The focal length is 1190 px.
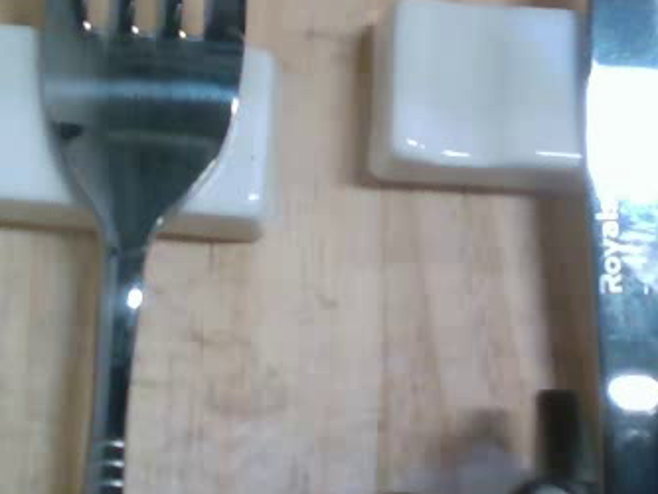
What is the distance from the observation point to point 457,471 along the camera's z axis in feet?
0.712

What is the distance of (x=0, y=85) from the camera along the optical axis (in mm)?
206

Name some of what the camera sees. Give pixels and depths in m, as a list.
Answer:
- fork [135, 87]: 0.201 m
- steel knife [629, 145]: 0.211 m

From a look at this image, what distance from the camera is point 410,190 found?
0.741 feet

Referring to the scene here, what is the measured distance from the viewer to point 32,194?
0.671ft

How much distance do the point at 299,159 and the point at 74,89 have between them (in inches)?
1.73

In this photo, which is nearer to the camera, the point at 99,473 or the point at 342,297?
the point at 99,473

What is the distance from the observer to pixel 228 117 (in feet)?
0.665

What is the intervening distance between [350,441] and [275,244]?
39 millimetres

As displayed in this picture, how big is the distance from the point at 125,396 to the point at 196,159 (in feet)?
0.134

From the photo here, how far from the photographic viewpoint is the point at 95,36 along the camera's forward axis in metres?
0.202

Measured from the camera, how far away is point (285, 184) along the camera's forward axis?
0.225m

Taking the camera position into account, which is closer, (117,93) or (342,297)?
(117,93)

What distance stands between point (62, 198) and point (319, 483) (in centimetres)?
6.7

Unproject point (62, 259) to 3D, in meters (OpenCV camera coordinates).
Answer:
(-0.047, 0.002, 0.219)

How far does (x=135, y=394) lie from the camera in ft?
0.708

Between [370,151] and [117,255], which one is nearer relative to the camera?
[117,255]

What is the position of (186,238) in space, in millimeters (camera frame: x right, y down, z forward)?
(-26, -2, 221)
